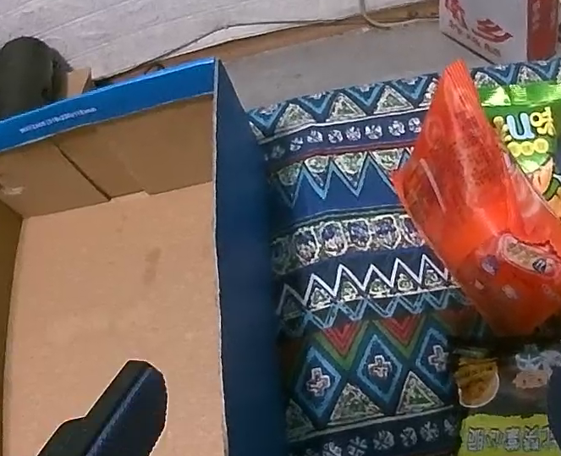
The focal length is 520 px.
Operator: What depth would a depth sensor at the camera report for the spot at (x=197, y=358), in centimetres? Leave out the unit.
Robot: 32.3
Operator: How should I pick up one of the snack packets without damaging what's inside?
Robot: Grip it gently by a sealed edge so you don't crush the contents.
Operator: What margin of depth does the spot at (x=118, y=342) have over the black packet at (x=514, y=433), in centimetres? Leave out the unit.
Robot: 11.7
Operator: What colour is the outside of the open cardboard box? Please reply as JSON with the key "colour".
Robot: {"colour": "blue"}
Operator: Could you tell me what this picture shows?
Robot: An empty open cardboard box sits beside several snack packets on a cloth with zigzag and diamond patterns, with part of a dark gripper visible at the bottom.
